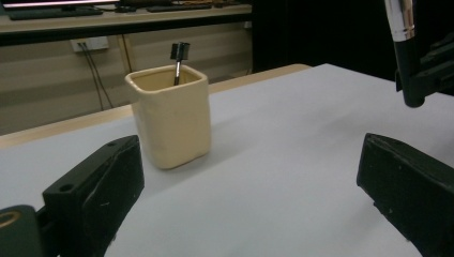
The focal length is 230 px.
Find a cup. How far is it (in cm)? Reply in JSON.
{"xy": [170, 117], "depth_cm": 25.7}
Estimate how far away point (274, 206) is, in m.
0.25
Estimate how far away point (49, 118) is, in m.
1.25
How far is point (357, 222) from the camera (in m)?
0.23
